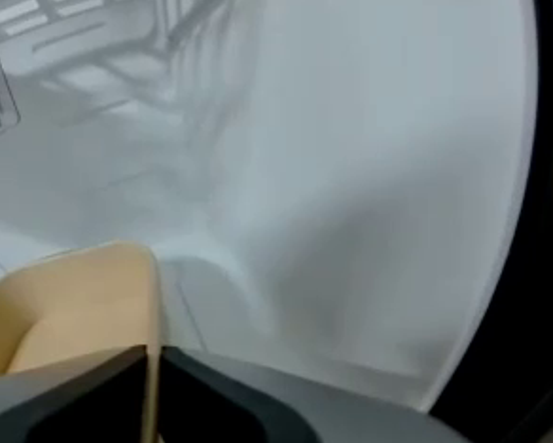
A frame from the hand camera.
**Question:** What's the depth of the spot at pixel [247, 25] in this frame?
**Answer:** 9.3cm

**Question:** Is it the spot at pixel [192, 336] or the spot at pixel [222, 277] that's closer to the camera?
**Answer:** the spot at pixel [192, 336]

**Question:** What's the distance to the spot at pixel [196, 57] from the camera position?
**Answer:** 13.9cm

**Question:** Is it the spot at pixel [80, 65] or the spot at pixel [222, 97] that's farther from the camera?
**Answer:** the spot at pixel [80, 65]

**Question:** Distance between the spot at pixel [80, 65] and the spot at pixel [196, 57] please
**Answer:** 9.8cm

**Question:** depth from camera for the spot at pixel [6, 106]
**Answer:** 13.3cm

**Question:** Taking depth into account, what's the distance between the spot at pixel [192, 336] and the spot at pixel [6, 106]?
**Answer:** 21.4cm

